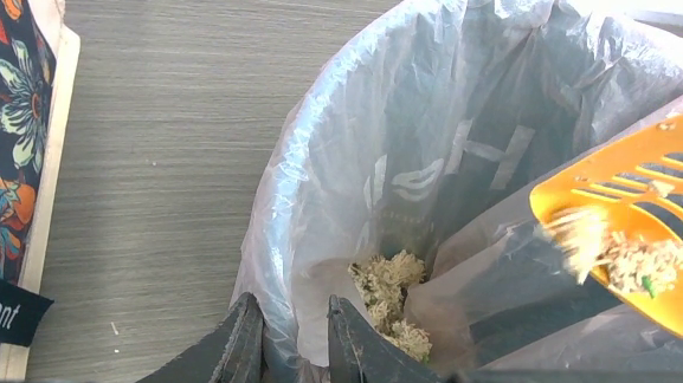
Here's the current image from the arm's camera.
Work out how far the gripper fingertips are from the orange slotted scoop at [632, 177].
approximately 0.134 meters
